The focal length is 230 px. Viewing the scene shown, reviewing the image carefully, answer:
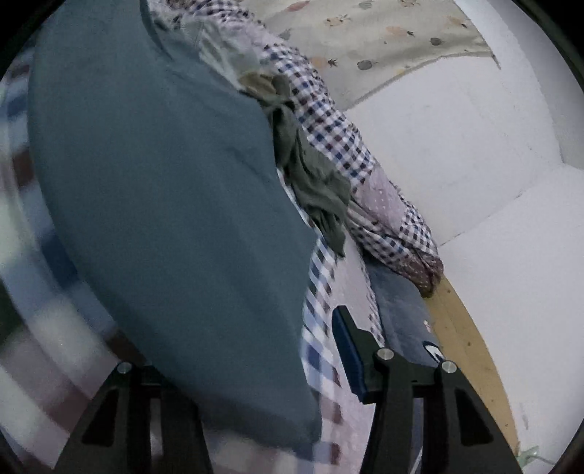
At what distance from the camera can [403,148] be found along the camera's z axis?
106.5 centimetres

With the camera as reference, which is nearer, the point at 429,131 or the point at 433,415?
the point at 433,415

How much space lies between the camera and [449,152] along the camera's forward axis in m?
1.004

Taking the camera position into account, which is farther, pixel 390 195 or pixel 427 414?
pixel 390 195

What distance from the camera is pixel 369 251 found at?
0.927 meters

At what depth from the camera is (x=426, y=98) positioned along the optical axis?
885mm

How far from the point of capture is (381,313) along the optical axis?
2.361ft

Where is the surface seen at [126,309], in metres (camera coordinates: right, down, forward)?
(-0.056, 0.020, 0.061)

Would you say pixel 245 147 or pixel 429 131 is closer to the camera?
pixel 245 147

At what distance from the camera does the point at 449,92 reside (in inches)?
32.37

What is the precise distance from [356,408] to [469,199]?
1530mm

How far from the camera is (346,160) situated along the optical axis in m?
0.728

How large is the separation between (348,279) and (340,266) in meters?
0.059

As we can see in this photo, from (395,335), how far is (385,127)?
3.519ft

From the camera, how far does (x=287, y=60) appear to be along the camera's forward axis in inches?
22.64

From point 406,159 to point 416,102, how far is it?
1.224 ft

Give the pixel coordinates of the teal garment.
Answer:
(164, 182)

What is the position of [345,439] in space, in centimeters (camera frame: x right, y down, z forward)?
(5.9, 19.2, 16.6)
